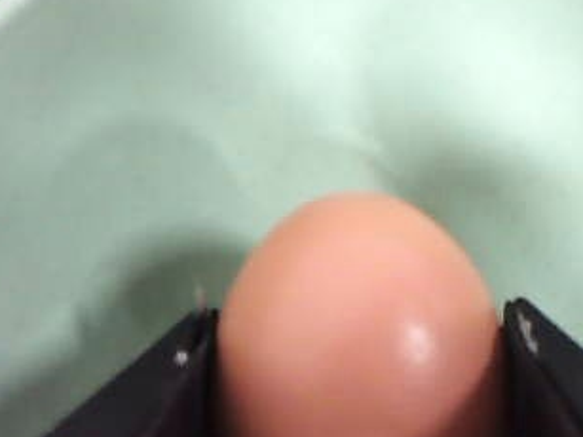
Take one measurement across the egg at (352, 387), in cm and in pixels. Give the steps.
Physical size ≈ 3.7 cm
Edge pixels: (215, 387), (504, 387)
Size in pixels = 504 − 215 = 289 px
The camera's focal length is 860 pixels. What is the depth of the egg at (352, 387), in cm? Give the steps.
Depth = focal length × physical size / size in pixels = 860 × 3.7 / 289 = 11.0 cm
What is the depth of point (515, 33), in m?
0.13
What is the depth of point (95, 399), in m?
0.10
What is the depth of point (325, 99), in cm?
14.6
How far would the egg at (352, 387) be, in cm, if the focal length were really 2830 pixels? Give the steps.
Depth = focal length × physical size / size in pixels = 2830 × 3.7 / 289 = 36.2 cm
